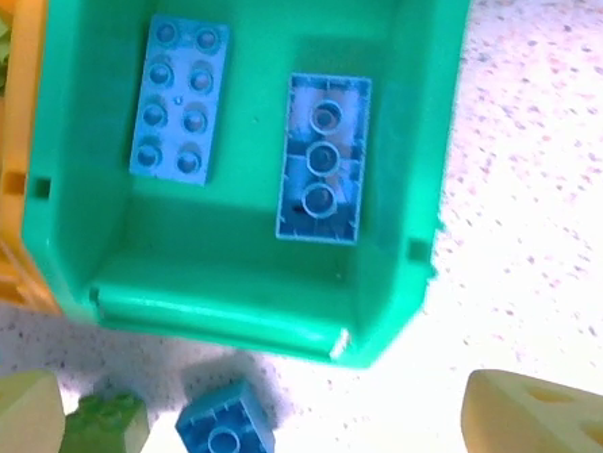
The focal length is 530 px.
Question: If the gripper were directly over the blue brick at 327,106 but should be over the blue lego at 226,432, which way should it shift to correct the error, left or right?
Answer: left

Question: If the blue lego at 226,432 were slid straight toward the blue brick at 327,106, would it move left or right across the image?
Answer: right

